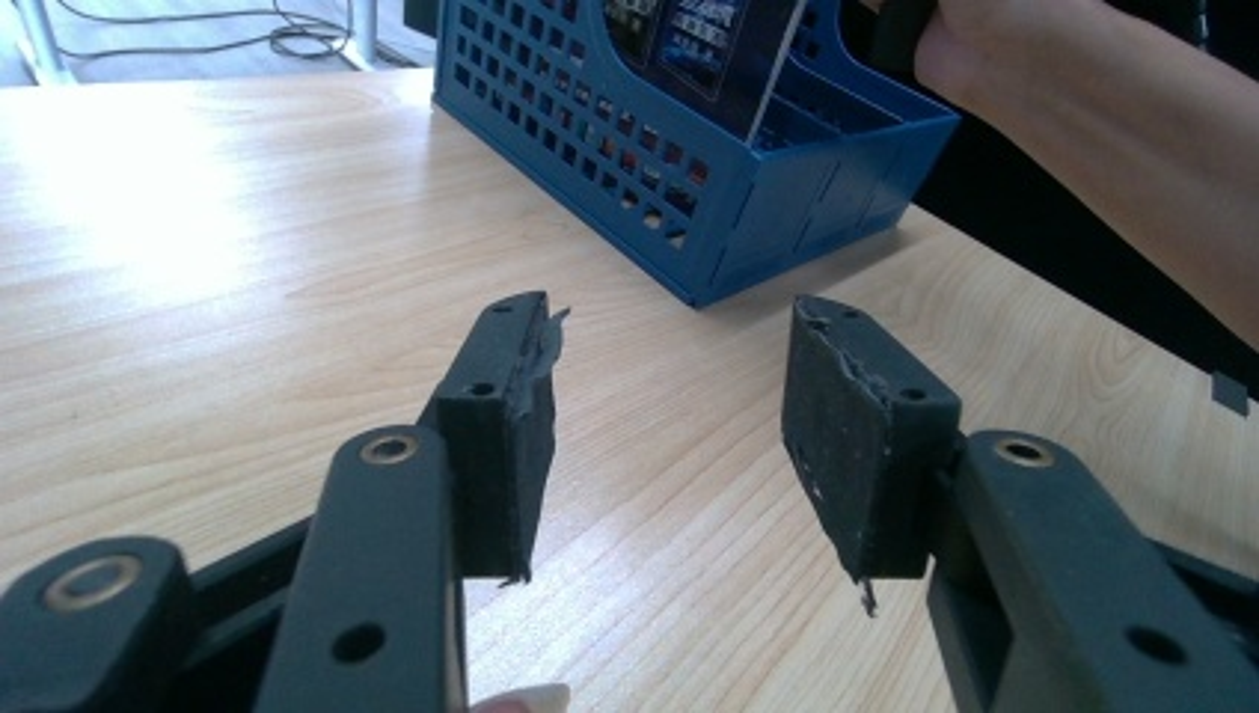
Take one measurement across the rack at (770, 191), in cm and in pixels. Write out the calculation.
Real span ≈ 30.0 cm
Edges: (503, 152), (939, 152)
Apparent span = 939 - 503 = 436 px
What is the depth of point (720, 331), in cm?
33.5
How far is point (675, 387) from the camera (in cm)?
29.3
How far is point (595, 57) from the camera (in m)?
0.337
